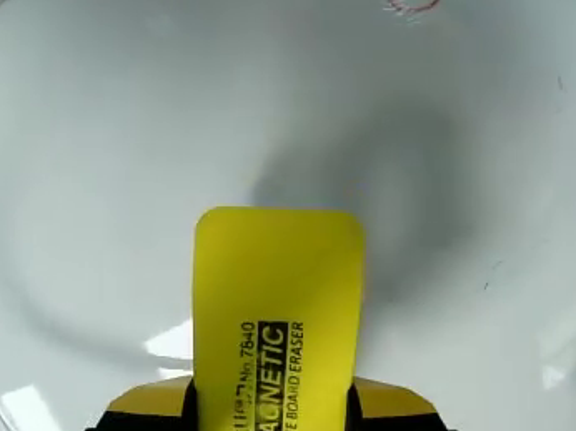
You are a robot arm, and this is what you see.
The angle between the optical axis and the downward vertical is 1°.
